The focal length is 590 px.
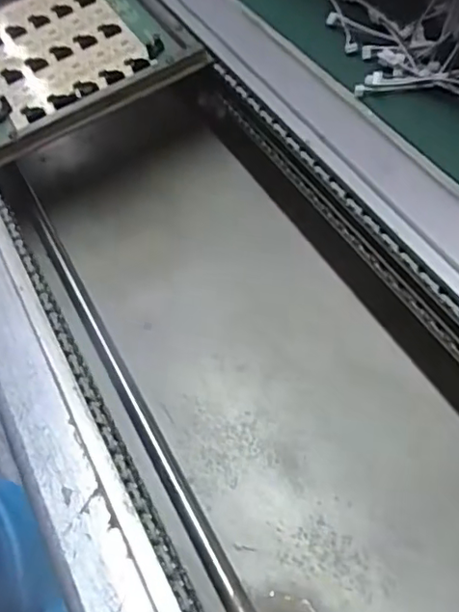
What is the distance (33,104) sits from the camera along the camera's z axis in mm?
500

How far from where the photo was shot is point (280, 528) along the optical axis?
0.380 m

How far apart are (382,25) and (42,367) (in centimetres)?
35.7

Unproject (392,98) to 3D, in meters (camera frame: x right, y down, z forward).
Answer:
(0.117, -0.148, 0.434)

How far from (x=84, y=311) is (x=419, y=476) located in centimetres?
27.1

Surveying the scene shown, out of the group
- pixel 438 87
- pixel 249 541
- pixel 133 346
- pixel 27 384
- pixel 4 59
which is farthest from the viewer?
pixel 4 59

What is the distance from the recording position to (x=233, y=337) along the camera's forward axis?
1.547 feet

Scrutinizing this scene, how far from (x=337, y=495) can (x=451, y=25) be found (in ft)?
1.167

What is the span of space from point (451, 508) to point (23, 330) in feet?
0.958

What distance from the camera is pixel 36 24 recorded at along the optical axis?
0.572 metres

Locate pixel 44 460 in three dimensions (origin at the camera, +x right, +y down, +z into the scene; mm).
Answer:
(-99, 83, 311)

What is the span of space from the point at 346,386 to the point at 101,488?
0.670 feet

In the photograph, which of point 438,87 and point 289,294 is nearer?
point 438,87

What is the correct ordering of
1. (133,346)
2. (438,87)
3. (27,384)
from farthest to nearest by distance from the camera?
(133,346) → (438,87) → (27,384)

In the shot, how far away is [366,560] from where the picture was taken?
36.0cm

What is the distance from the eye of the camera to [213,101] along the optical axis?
0.613 metres

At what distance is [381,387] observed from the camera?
1.381ft

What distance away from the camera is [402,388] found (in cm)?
41.5

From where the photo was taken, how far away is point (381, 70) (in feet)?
1.450

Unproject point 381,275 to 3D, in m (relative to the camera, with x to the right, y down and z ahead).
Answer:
(0.103, -0.020, 0.400)

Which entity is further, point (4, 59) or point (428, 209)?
point (4, 59)

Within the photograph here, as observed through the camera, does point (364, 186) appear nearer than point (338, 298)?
Yes

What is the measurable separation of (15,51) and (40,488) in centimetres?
41.6
